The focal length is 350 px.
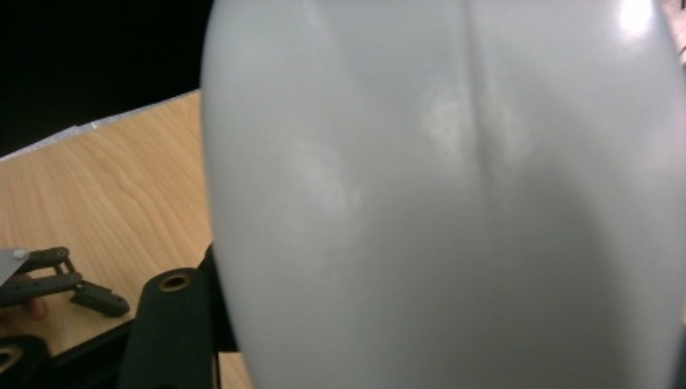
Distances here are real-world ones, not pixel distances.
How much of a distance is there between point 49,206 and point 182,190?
134 mm

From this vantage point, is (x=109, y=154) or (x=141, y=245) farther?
(x=109, y=154)

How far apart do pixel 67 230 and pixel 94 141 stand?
0.137 metres

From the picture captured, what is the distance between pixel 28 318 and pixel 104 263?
66mm

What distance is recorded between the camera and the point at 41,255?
0.258 meters

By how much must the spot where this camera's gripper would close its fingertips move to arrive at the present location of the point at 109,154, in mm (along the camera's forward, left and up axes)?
(311, 291, 54)

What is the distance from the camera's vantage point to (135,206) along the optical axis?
1.229 feet

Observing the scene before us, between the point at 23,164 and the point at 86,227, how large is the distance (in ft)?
0.458

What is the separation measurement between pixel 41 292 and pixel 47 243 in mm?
113

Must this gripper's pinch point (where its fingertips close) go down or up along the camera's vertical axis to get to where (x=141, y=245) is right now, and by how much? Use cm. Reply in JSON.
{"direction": "down", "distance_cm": 4.4}

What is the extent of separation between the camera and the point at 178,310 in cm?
7.1

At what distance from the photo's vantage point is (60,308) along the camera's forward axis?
0.300 m

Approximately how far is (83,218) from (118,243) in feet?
0.187

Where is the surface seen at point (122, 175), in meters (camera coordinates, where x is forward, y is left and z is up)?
(0.402, 0.253, 0.021)

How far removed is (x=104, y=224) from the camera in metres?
0.359

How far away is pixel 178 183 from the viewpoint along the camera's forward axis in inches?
15.69

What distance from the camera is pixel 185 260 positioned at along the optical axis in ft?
1.103

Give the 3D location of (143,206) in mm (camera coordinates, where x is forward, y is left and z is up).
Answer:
(375, 213, -13)

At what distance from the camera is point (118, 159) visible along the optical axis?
1.374ft

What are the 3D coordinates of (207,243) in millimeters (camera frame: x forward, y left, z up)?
(349, 134, -49)

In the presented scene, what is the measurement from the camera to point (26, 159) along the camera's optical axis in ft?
1.349
